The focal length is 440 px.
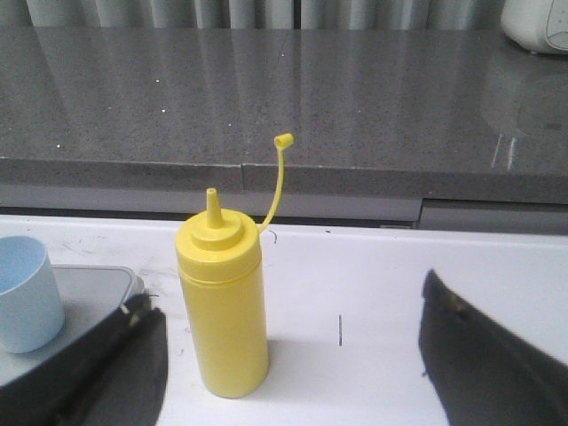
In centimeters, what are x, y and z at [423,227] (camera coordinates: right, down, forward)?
(18.6, 3.2, 57.1)

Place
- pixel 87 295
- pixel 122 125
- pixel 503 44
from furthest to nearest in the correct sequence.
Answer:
pixel 503 44, pixel 122 125, pixel 87 295

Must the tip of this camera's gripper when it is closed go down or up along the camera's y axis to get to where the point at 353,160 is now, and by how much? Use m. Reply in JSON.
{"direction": "up", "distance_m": 0.084}

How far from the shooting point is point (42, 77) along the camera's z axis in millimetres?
789

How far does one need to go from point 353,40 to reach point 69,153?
0.644 metres

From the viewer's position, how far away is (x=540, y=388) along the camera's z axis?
0.069 meters

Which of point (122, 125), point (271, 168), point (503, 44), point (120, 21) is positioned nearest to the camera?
point (271, 168)

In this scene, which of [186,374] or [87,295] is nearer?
[186,374]

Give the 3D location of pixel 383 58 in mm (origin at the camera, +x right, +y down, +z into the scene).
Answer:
(197, -278, 843)

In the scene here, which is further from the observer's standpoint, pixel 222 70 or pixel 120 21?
pixel 120 21

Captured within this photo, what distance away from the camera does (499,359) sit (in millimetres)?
78

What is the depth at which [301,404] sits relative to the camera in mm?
379

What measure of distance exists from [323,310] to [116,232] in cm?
29.5

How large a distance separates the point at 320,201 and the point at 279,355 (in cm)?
21.0

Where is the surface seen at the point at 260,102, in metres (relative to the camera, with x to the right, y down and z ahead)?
(-0.032, -0.156, 0.681)

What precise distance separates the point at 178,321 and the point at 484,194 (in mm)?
375

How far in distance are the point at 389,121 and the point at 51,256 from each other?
47.7 cm

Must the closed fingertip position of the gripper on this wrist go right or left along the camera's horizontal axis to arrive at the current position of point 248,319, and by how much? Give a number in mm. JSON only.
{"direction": "left", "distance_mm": 28}

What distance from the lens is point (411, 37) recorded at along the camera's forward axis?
3.123ft

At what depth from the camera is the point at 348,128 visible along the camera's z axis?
0.603m

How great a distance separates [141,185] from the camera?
0.558 metres

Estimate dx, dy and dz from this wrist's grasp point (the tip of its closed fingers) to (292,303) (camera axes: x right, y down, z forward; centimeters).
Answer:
(0.9, 7.7, 35.4)

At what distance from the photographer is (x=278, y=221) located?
0.588 m

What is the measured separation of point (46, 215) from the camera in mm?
614

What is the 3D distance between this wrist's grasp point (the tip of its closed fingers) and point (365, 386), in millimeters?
314
